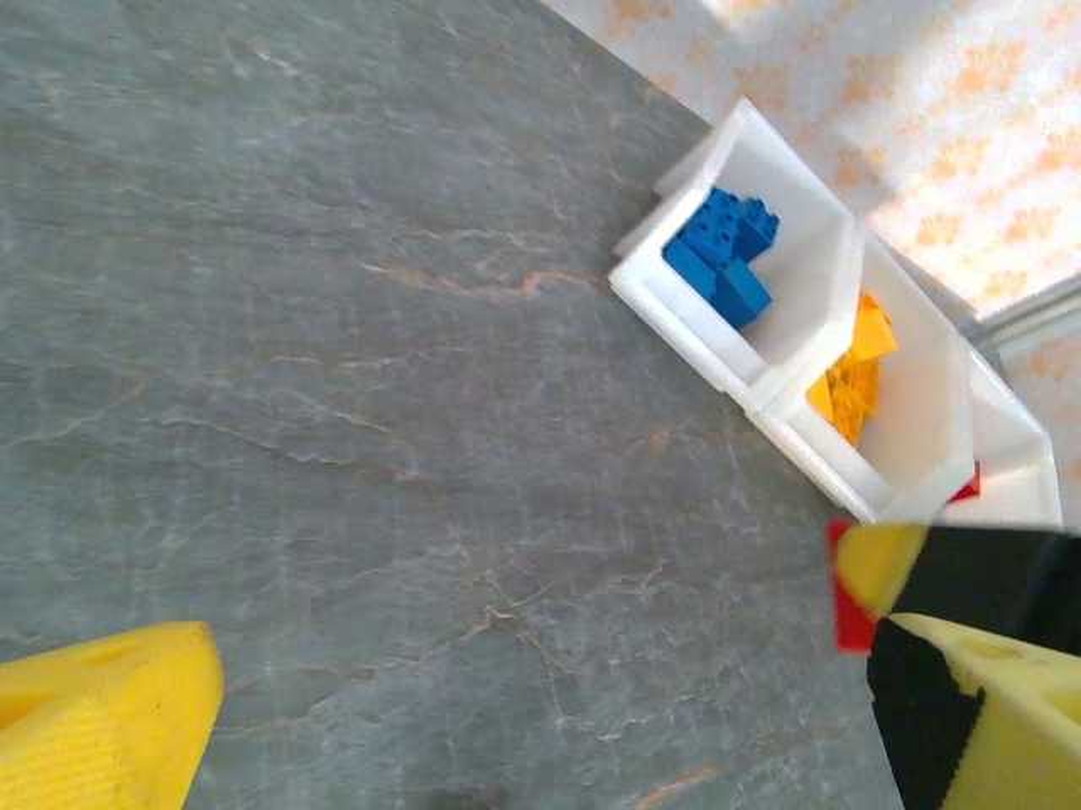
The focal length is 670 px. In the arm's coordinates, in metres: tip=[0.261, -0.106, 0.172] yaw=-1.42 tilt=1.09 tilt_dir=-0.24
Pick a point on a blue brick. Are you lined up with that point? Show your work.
Blue brick: pixel (678, 253)
Spot straight below the gripper: (246, 720)
Error right in the image ≈ 0.190 m
Error up in the image ≈ 0.263 m
Image right, in the arm's axes = (cos(yaw), sin(yaw)) = (cos(-1.42), sin(-1.42)) = (0.150, -0.989)
Image up, in the arm's axes = (-sin(yaw), cos(yaw)) = (0.989, 0.150)
Move = error right * image right + error up * image up = 0.190 * (0.150, -0.989) + 0.263 * (0.989, 0.150) = (0.289, -0.148) m
Target = tip + move = (0.261, -0.106) + (0.289, -0.148) = (0.550, -0.254) m
Distance to move = sqrt(0.289^2 + (-0.148)^2) = 0.325 m
Lined up (within 0.02 m)? 0.325 >= 0.02, so no
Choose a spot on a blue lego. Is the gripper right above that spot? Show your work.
Blue lego: pixel (740, 299)
Spot straight below the gripper: (246, 720)
Error right in the image ≈ 0.245 m
Error up in the image ≈ 0.254 m
Image right, in the arm's axes = (cos(yaw), sin(yaw)) = (cos(-1.42), sin(-1.42)) = (0.150, -0.989)
Image up, in the arm's axes = (-sin(yaw), cos(yaw)) = (0.989, 0.150)
Move = error right * image right + error up * image up = 0.245 * (0.150, -0.989) + 0.254 * (0.989, 0.150) = (0.288, -0.204) m
Target = tip + move = (0.261, -0.106) + (0.288, -0.204) = (0.549, -0.310) m
Distance to move = sqrt(0.288^2 + (-0.204)^2) = 0.353 m
Lined up (within 0.02 m)? 0.353 >= 0.02, so no
